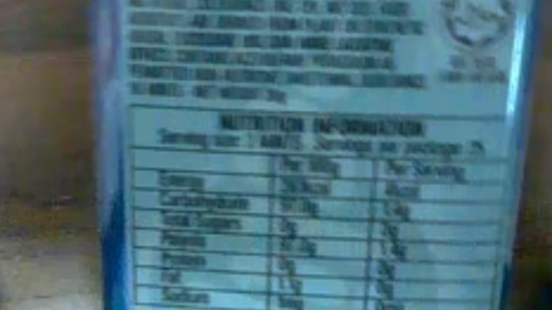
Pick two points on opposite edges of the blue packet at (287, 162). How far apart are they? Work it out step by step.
Real size ≈ 3.7 cm
Edge pixels: (98, 162), (520, 162)
Size in pixels = 520 − 98 = 422 px
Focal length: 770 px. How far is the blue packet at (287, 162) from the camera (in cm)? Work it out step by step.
Distance = focal length × real size / size in pixels = 770 × 3.7 / 422 = 6.8 cm
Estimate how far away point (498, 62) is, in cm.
6.4
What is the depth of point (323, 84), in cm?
6.5
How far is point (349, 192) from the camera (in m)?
0.067
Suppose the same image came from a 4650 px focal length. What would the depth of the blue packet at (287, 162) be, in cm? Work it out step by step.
Distance = focal length × real size / size in pixels = 4650 × 3.7 / 422 = 40.8 cm
